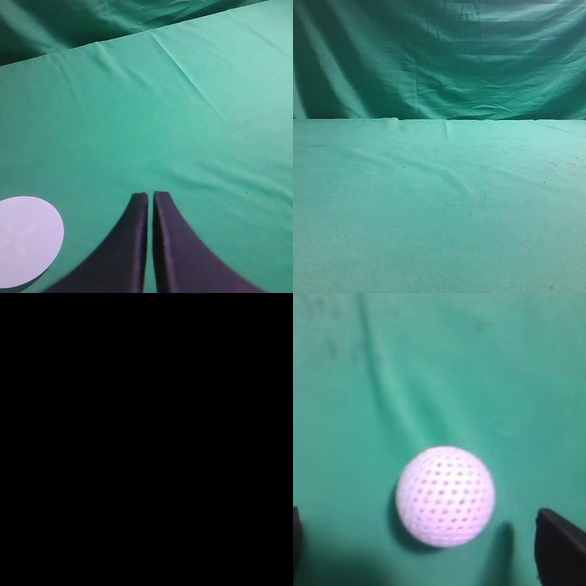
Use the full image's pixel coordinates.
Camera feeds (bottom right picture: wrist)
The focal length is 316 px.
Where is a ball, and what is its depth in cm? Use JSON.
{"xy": [445, 497], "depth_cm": 11.6}
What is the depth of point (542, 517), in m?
0.109
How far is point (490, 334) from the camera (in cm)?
13.9
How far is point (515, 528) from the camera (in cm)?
15.7
